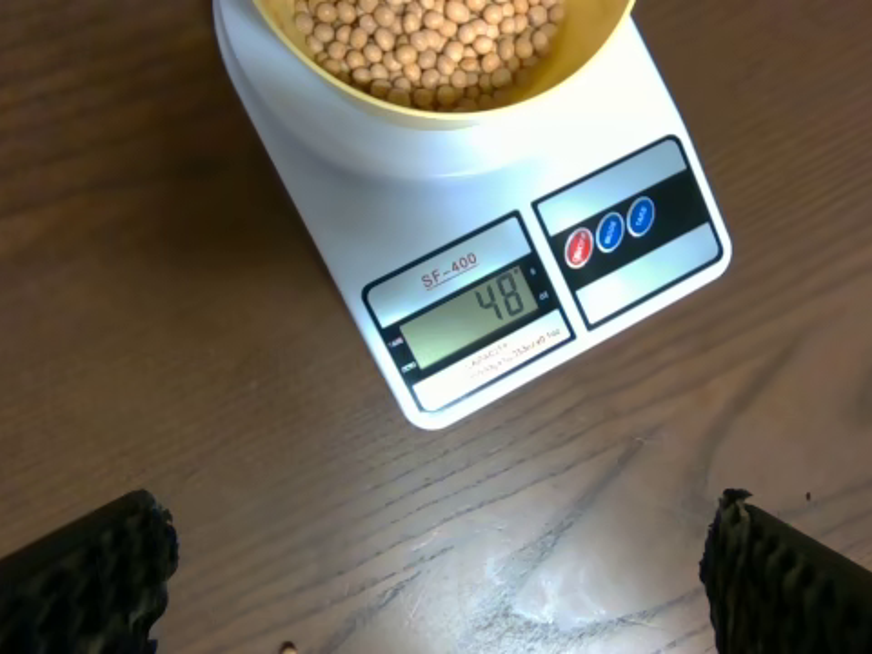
What lateral and vertical jog brings the TCP onto the line toward the white scale at (518, 229)? Answer in centimetres. Answer: right: 3cm, up: 1cm
Up or down, and how much, to bring the fingers in line with the bowl at (574, 51) in the wrist camera picture? Answer in centimetres. Answer: up: 7cm
Which side of the fingers is the bowl at (574, 51) on, and how far over? Answer in centimetres. Answer: right: 4cm
Looking at this frame, how far are the fingertips from the display at (498, 300)? Answer in centimetres. Answer: roughly 14cm
